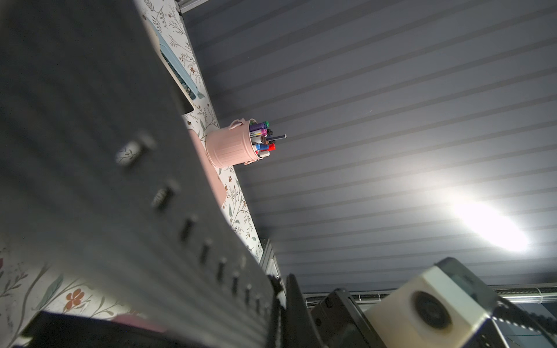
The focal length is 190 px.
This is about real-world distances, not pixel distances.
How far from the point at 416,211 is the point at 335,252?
28.4 centimetres

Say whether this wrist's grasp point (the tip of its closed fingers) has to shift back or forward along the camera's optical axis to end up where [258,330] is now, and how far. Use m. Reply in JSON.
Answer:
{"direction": "back", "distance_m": 0.033}

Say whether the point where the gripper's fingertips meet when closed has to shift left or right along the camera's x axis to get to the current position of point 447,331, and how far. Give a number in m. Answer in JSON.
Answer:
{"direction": "right", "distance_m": 0.097}

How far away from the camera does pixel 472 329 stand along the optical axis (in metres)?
0.102

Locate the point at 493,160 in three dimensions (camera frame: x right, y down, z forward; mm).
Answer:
(560, -33, 507)

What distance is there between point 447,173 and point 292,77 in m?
0.492

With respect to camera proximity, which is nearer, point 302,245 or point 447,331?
point 447,331

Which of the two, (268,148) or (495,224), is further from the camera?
(495,224)

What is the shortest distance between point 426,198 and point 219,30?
73.0 centimetres

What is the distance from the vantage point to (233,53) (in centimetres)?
53.3

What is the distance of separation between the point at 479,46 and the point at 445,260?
1.813 feet

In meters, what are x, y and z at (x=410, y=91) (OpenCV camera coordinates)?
(0.332, -0.194, 0.488)

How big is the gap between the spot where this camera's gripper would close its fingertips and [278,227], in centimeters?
62.2

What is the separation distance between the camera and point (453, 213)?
573 millimetres

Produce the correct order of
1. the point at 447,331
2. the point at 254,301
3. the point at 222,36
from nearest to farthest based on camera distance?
the point at 254,301 → the point at 447,331 → the point at 222,36

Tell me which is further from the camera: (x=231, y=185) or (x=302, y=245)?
(x=302, y=245)

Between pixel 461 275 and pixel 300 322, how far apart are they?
0.129 metres

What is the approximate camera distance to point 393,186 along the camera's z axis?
57.8 centimetres

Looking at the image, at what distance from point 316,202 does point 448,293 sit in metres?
0.529

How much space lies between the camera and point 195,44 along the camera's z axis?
0.541 metres

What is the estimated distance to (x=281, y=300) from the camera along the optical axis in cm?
7.7

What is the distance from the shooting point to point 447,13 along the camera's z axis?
426 mm

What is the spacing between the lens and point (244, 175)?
655 millimetres

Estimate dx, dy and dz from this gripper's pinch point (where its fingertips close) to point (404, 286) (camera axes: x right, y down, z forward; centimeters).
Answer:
(8.4, 2.0, 3.5)

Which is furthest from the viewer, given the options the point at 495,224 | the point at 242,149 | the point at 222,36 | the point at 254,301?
the point at 495,224

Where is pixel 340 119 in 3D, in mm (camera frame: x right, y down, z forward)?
(172, -142, 540)

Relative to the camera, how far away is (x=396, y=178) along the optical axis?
1.865 feet
